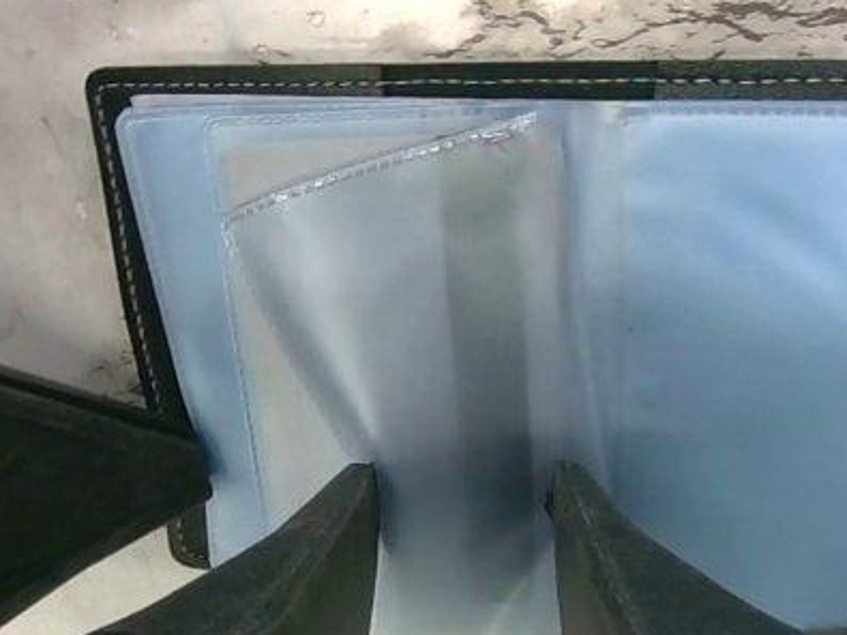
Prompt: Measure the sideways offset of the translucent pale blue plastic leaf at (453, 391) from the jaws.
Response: 2 mm to the left

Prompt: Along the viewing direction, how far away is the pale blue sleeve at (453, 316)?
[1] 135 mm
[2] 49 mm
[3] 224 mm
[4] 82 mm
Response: 1

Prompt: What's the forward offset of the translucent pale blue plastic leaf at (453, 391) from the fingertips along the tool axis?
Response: 7 mm

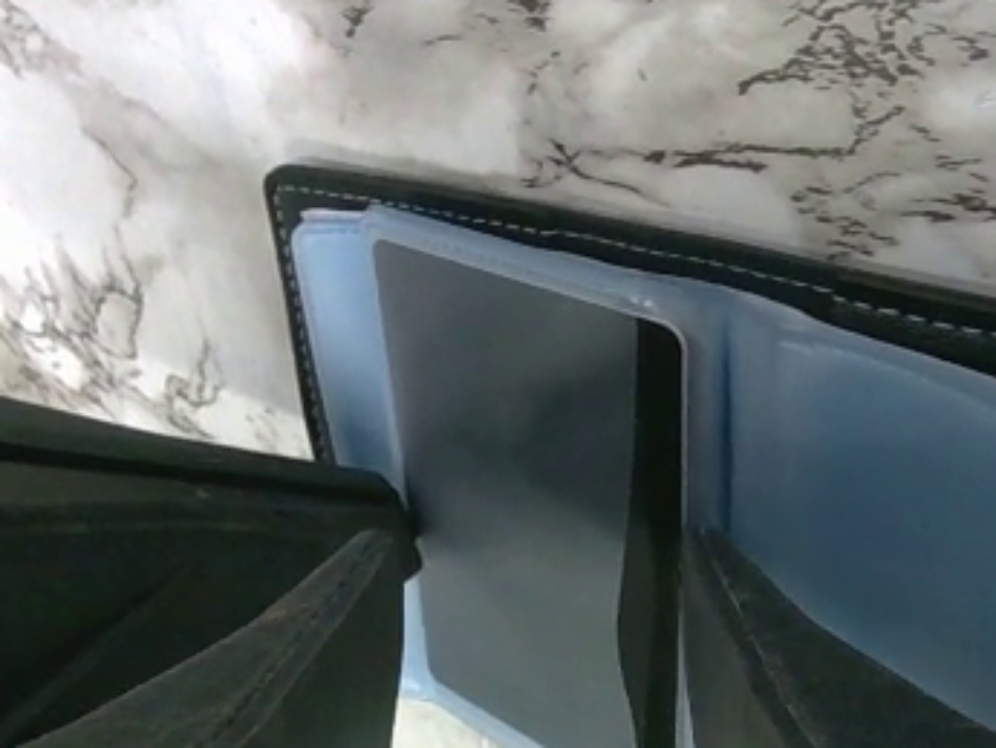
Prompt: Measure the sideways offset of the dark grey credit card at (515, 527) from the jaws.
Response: 5 mm to the left

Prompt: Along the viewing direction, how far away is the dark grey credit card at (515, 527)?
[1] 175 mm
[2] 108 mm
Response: 1

